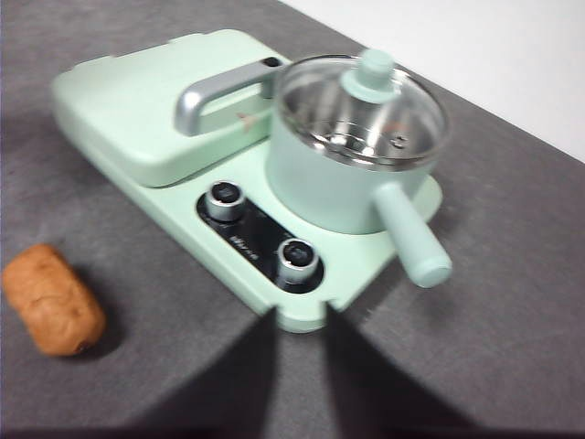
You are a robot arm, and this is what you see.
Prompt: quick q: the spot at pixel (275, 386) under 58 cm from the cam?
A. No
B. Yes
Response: B.

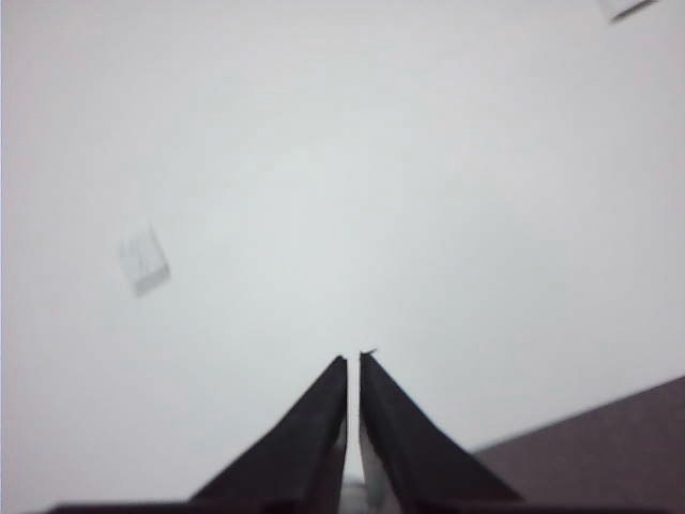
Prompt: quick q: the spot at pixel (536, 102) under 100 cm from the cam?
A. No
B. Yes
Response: B.

